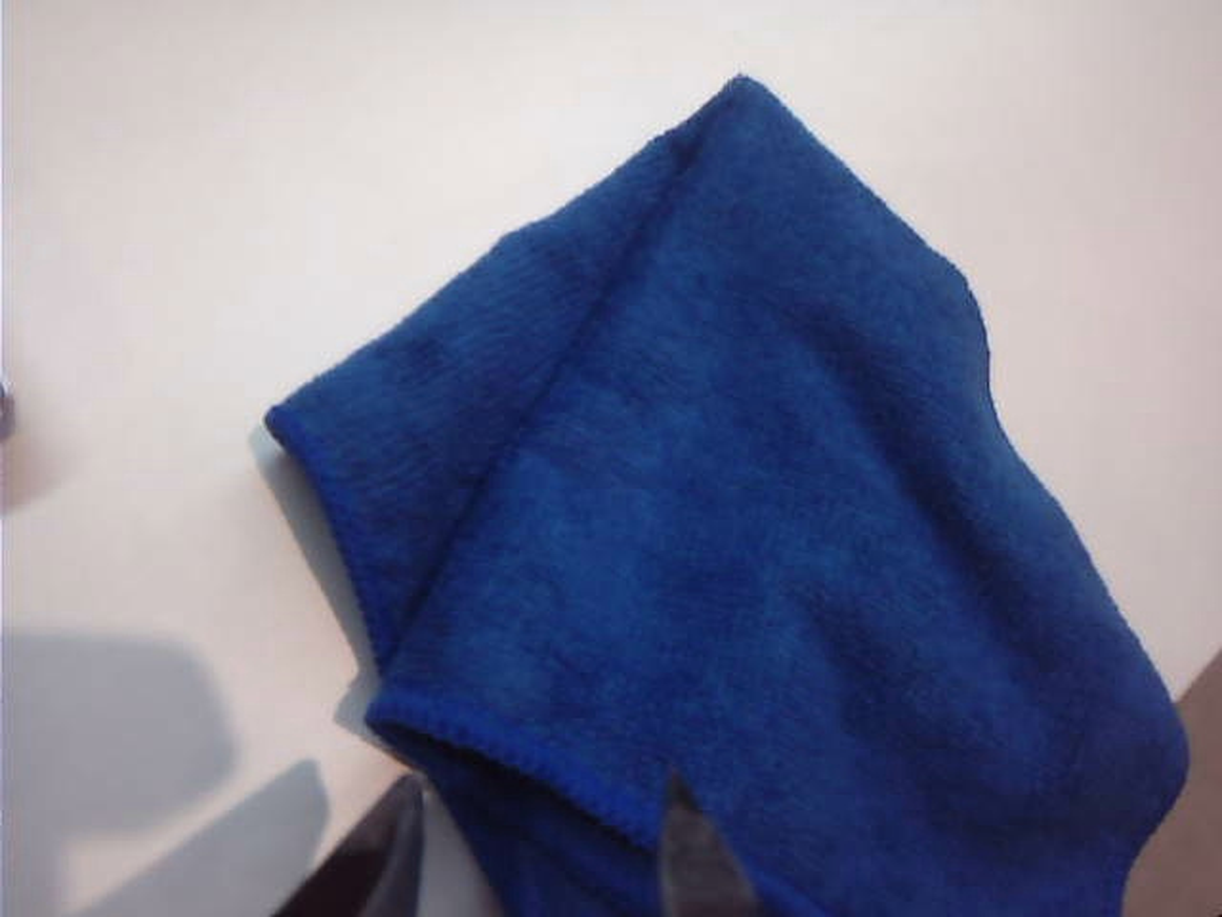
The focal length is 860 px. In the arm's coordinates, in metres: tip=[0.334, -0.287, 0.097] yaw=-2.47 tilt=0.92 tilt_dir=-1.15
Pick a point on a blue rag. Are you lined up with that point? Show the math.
Blue rag: at (680, 497)
Going straight down, the gripper lands at: (468, 804)
Offset right in the picture: about 0.034 m
Offset up in the picture: about 0.054 m
Picture right, in the arm's axes = (cos(yaw), sin(yaw)) = (cos(-2.47), sin(-2.47)) = (-0.783, -0.622)
Picture up, in the arm's axes = (-sin(yaw), cos(yaw)) = (0.622, -0.783)
Move = offset right * picture right + offset up * picture up = 0.034 * (-0.783, -0.622) + 0.054 * (0.622, -0.783) = (0.007, -0.063) m
Goal = tip + move = (0.334, -0.287) + (0.007, -0.063) = (0.341, -0.350) m
Distance to move = sqrt(0.007^2 + (-0.063)^2) = 0.063 m
Lined up (within 0.02 m)? 0.063 >= 0.02, so no
